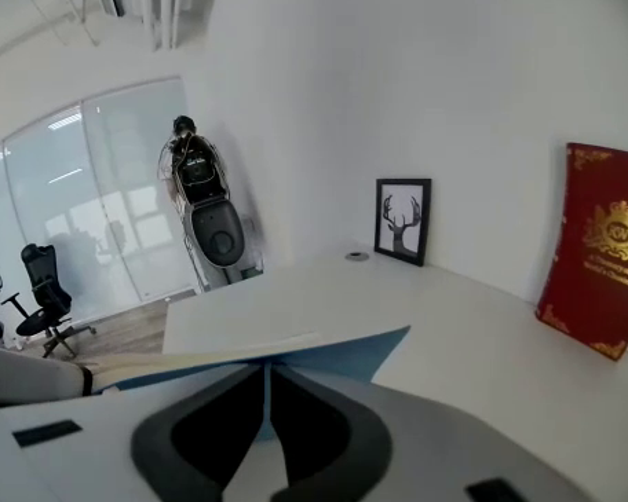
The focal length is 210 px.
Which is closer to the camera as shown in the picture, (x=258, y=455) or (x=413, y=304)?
(x=258, y=455)

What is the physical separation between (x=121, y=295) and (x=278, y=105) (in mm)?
2394

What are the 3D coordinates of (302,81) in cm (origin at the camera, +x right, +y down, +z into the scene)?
(-1.8, -63.9, 67.7)

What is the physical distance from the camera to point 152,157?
164.0cm

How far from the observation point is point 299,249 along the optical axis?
109.6 cm

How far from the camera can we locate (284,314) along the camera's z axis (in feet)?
1.211

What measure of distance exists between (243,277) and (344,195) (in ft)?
4.373

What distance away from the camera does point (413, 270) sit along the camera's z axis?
484 millimetres

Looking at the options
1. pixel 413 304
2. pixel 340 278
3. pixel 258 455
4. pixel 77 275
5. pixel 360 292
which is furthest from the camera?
pixel 77 275

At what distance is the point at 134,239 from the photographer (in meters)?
1.671

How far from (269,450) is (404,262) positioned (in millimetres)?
497

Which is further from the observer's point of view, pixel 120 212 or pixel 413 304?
pixel 120 212

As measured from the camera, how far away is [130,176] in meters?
1.545

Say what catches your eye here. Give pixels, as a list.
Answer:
- blue cover [367,350]

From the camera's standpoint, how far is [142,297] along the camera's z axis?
1.789 m

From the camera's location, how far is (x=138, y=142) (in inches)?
60.06

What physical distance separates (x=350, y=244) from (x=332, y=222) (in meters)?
0.136

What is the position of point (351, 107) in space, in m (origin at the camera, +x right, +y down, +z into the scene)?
(0.122, -0.413, 0.553)
